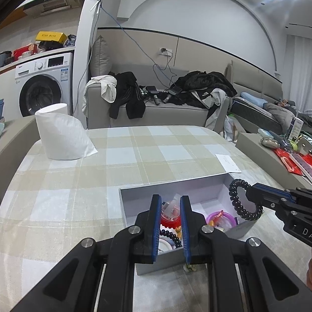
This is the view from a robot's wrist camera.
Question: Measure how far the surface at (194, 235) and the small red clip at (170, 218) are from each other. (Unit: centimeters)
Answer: 5 cm.

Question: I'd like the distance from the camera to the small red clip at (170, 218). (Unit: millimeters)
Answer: 117 mm.

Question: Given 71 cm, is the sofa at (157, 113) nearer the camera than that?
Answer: No.

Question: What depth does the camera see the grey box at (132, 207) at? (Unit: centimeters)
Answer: 21 cm.

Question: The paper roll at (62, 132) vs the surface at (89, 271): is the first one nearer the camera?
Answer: No.

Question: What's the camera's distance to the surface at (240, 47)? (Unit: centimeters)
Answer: 169 cm.

